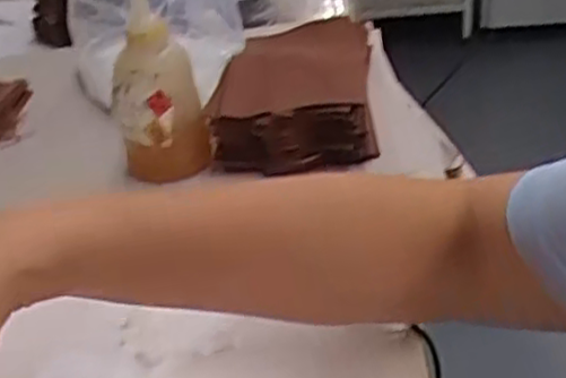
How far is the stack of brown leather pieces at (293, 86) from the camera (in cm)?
69.0
